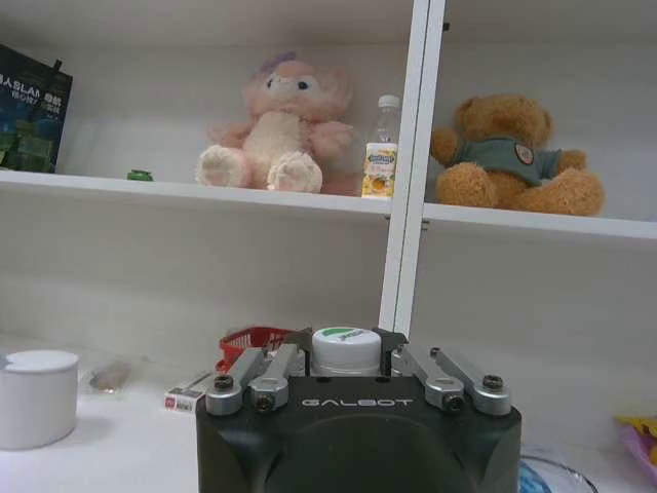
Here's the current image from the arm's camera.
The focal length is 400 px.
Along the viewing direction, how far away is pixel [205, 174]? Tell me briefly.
Pixel [205, 174] has a depth from the camera of 0.572 m.
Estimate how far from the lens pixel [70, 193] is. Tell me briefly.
Pixel [70, 193] has a depth from the camera of 0.726 m.
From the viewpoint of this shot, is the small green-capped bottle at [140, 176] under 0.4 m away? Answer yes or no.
No
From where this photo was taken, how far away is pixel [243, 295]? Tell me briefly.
The distance between the lens and pixel [243, 295] is 0.793 m.
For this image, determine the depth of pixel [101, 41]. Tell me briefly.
Measured from the camera, pixel [101, 41] is 0.848 m away.
